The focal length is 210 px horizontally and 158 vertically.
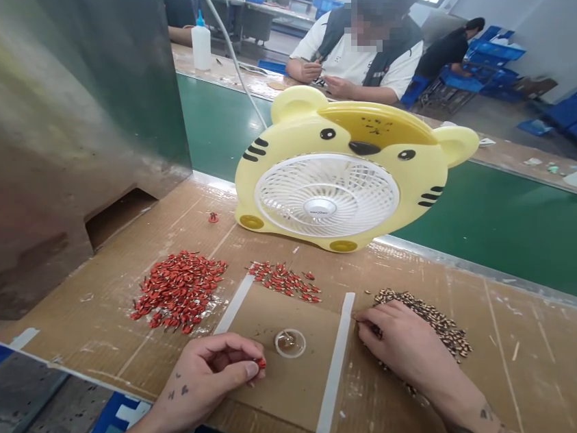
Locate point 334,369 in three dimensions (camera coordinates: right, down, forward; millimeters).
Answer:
(61, 272, 289)

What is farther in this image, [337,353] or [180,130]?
[180,130]

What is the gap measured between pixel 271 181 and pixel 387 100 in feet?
3.670

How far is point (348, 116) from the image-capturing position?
19.8cm

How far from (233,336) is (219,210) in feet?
0.911

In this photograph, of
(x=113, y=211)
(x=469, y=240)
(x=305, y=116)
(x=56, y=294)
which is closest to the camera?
(x=305, y=116)

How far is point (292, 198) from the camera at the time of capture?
28.7cm

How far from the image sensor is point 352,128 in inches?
8.11

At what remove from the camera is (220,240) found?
371 millimetres

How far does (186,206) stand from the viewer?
40.2 centimetres

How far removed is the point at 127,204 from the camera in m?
0.372

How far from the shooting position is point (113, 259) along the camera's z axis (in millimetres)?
307

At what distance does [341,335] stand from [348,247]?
0.172m

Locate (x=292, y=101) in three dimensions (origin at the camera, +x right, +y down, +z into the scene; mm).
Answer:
(2, -143, 205)

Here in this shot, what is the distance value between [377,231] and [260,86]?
3.039 feet

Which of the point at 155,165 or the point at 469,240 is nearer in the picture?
the point at 155,165

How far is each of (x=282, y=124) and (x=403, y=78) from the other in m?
1.143

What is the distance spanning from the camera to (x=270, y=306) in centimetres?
31.6

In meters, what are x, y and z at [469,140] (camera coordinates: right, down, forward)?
(0.168, -0.093, 0.219)

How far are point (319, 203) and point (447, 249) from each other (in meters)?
1.139

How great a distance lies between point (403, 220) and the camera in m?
0.307

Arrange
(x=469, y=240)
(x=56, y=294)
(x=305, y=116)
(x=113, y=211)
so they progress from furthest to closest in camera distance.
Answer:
1. (x=469, y=240)
2. (x=113, y=211)
3. (x=56, y=294)
4. (x=305, y=116)
